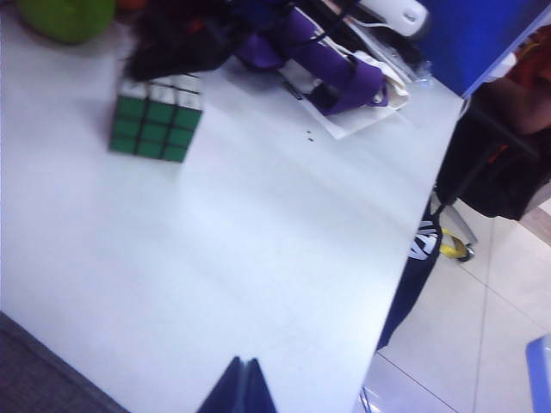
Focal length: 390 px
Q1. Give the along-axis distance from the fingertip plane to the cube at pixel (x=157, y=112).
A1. 20.2 cm

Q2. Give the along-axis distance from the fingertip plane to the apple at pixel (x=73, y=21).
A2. 28.1 cm

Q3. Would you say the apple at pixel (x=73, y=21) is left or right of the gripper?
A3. Left

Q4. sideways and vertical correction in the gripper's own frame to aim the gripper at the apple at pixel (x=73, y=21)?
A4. 16.1 cm left; 5.7 cm up

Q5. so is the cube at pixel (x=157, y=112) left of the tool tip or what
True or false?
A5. True

